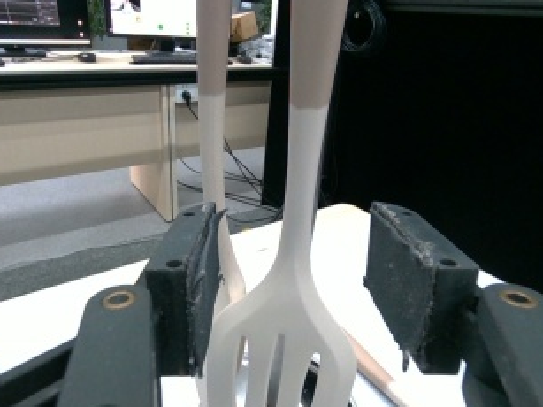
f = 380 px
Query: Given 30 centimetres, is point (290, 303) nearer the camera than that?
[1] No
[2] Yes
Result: [2] Yes
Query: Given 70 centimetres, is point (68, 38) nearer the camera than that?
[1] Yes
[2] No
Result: [2] No
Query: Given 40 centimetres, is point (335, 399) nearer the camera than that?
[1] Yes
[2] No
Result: [1] Yes
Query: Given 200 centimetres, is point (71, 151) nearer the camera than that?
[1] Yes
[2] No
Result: [1] Yes
